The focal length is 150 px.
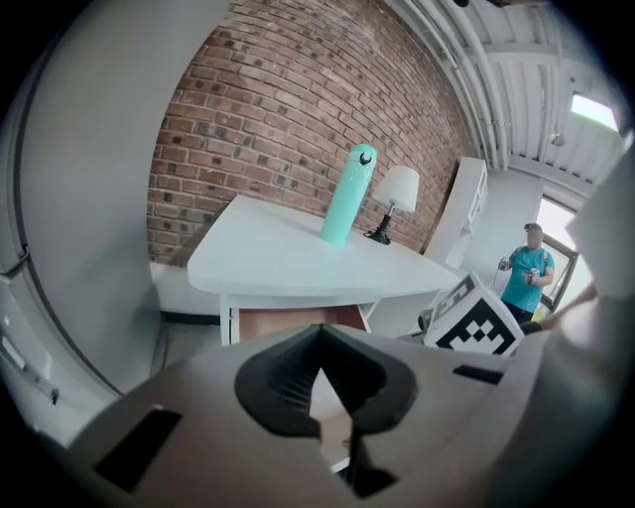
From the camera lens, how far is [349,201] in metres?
0.30

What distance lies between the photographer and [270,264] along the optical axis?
6.17 inches

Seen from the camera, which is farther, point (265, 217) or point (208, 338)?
point (208, 338)

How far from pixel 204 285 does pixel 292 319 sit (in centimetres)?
29.2

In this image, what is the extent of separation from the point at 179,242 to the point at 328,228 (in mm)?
674

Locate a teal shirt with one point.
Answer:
(525, 277)

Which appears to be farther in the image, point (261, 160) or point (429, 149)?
point (429, 149)

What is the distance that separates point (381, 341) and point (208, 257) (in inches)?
6.08

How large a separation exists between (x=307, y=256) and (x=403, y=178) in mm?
597

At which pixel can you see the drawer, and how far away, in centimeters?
[288, 321], 34.6 centimeters

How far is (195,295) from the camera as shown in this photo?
62.9 centimetres

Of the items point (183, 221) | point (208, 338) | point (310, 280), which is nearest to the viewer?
point (310, 280)

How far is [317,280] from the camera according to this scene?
0.16 m

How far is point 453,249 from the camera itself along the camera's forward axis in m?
1.24

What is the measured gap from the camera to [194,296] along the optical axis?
628mm

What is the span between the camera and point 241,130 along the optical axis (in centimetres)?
45.0

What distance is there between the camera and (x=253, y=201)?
1.657ft

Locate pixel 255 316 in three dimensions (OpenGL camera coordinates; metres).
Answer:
(-0.148, -0.144, -0.320)

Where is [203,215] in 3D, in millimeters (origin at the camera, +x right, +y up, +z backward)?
(-488, 165, -535)
